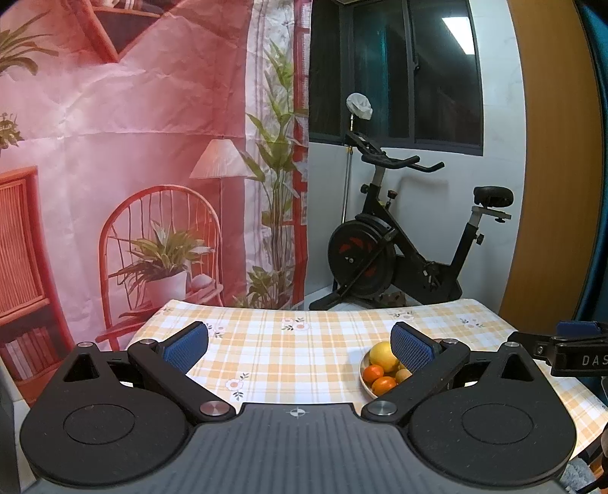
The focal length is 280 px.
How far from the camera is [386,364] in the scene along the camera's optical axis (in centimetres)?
43.9

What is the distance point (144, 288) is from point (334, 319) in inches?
19.58

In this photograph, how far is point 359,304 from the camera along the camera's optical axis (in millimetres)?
1712

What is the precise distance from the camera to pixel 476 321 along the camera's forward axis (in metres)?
0.613

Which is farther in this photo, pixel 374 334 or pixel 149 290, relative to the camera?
pixel 149 290

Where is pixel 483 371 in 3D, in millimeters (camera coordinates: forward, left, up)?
(78, -65, -40)

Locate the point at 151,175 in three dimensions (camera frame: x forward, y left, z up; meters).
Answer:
(0.625, 0.368, 0.206)

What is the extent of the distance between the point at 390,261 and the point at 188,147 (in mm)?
1168

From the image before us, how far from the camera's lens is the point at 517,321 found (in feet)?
2.606

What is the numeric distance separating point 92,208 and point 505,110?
5.825ft

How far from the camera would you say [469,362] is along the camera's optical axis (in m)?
0.081

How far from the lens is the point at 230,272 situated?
95.0 centimetres

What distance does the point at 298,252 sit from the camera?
1.244 meters

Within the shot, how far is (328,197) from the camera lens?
5.946ft

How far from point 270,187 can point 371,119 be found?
1.233 m

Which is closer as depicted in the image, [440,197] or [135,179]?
[135,179]

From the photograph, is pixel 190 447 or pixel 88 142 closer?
pixel 190 447
